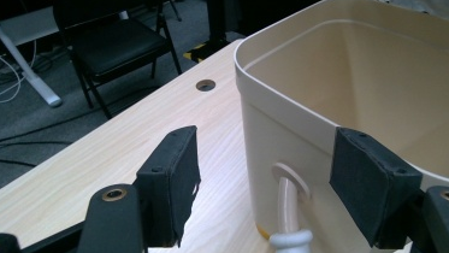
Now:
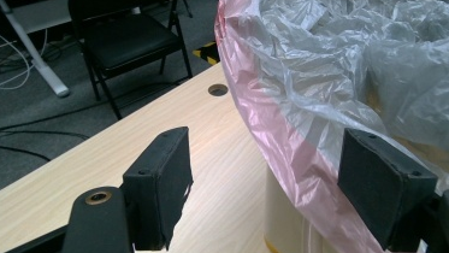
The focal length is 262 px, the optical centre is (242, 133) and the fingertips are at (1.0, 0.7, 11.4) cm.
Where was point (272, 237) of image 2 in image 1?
[262, 221]
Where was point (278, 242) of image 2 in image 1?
[265, 223]
